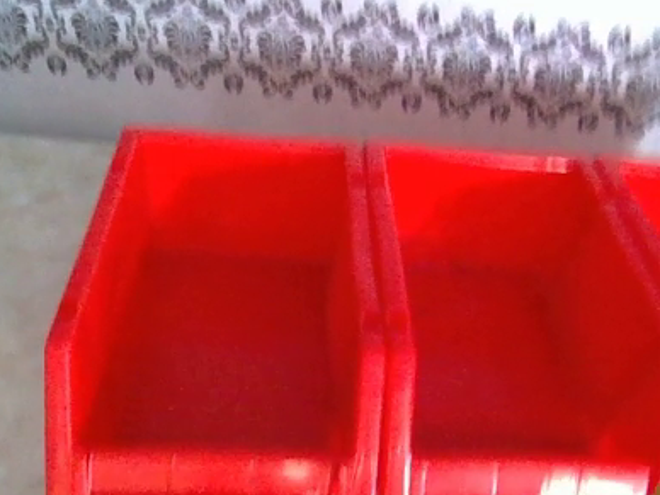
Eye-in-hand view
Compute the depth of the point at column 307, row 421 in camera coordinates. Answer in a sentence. The camera is 30.6 centimeters from the point at column 307, row 421.
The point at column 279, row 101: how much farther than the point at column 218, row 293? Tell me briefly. 9.4 centimeters.
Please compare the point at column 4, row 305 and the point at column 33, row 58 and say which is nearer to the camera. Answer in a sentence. The point at column 4, row 305 is closest.
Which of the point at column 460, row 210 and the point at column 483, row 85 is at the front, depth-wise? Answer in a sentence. The point at column 460, row 210 is closest.
